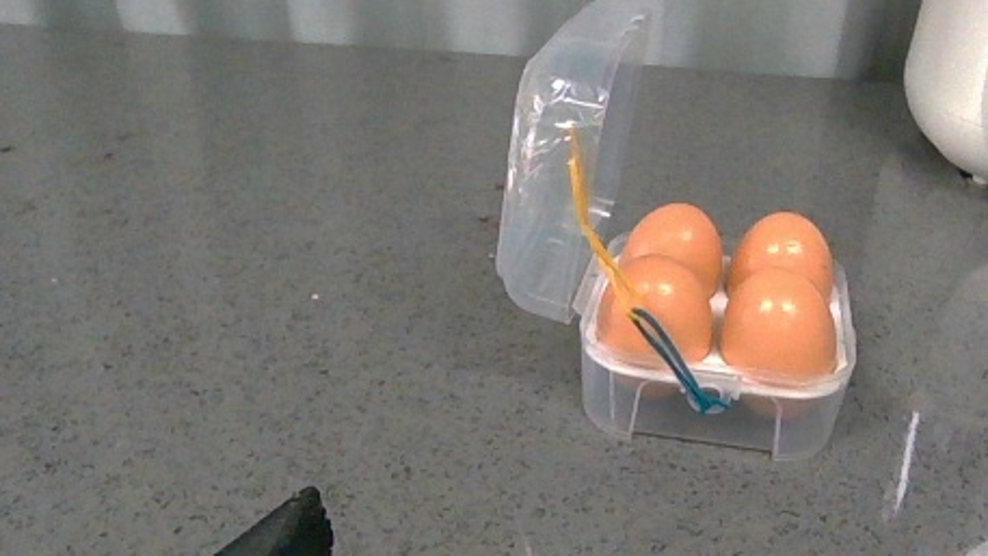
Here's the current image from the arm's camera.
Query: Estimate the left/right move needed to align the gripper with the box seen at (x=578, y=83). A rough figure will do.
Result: 16 mm left
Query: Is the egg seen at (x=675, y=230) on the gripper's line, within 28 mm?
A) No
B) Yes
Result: A)
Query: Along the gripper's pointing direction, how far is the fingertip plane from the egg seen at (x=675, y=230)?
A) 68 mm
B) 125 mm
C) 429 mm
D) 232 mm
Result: D)
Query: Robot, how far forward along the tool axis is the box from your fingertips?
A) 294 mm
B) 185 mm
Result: B)
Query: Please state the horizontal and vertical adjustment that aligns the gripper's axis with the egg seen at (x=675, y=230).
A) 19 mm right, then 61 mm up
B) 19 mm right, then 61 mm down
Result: B)
